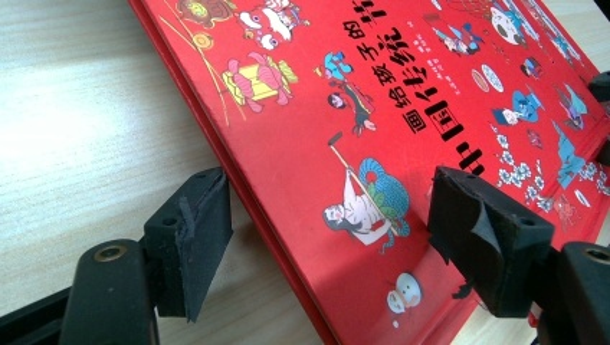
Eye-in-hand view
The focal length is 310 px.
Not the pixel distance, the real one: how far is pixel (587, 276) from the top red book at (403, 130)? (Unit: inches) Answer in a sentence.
Measured in 3D, the distance from pixel (587, 276) to the top red book at (403, 130) is 3.5 in.

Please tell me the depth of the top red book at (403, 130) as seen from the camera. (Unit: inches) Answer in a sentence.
Looking through the camera, the top red book at (403, 130) is about 5.4 in away.

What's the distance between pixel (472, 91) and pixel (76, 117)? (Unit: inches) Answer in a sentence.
From pixel (472, 91) to pixel (76, 117) it is 7.7 in.

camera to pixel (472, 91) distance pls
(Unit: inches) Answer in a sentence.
Pixel (472, 91) sits 7.2 in from the camera.

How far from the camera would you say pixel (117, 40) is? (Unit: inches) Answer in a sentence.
Seen from the camera, pixel (117, 40) lies at a depth of 5.2 in.

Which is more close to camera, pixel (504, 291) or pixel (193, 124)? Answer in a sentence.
Of pixel (504, 291) and pixel (193, 124), the camera is closer to pixel (504, 291).

